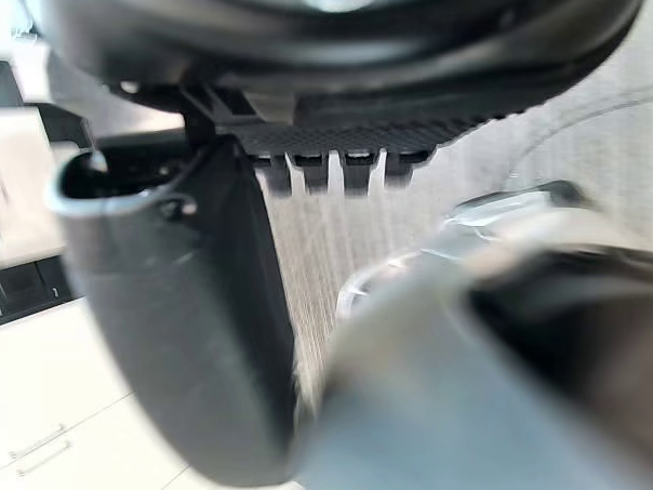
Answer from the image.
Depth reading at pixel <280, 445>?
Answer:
Roughly 6.5 cm.
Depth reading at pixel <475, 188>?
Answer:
Roughly 65.6 cm.
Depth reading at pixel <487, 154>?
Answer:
Roughly 62.9 cm.
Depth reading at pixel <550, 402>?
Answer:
Roughly 10.7 cm.
